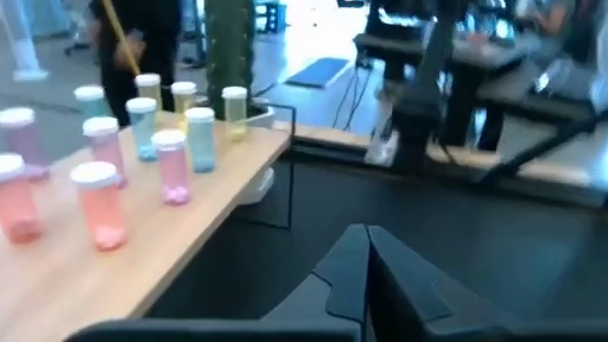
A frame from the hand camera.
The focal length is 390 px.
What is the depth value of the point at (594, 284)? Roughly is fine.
Approx. 466 mm

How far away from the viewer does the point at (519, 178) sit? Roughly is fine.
Approx. 686 mm

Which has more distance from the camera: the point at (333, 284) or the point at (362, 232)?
The point at (362, 232)

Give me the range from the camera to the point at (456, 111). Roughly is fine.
Approx. 1071 mm

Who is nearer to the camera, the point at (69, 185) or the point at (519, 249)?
The point at (69, 185)

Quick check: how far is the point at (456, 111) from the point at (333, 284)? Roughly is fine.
Approx. 1106 mm

